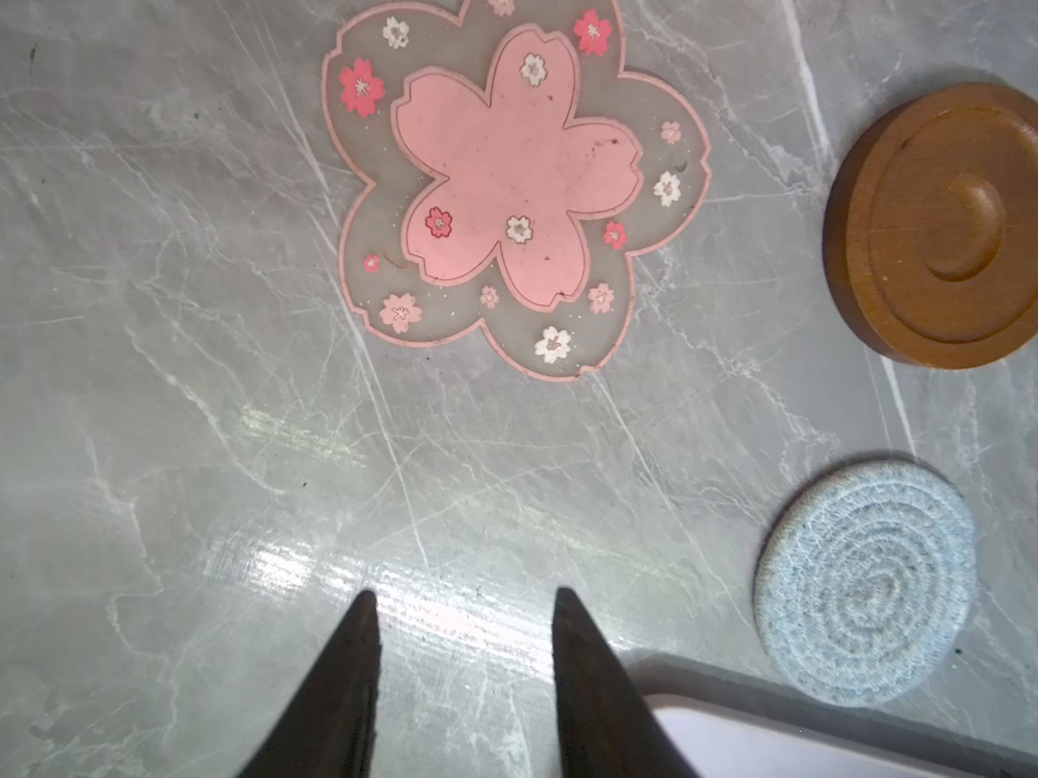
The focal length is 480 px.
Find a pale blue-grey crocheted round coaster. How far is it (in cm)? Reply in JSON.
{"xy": [866, 573], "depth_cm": 21.3}
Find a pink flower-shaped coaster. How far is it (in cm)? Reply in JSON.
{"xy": [528, 156], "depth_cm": 18.7}
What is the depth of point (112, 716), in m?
0.196
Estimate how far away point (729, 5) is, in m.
0.190
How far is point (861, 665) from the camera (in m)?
0.218
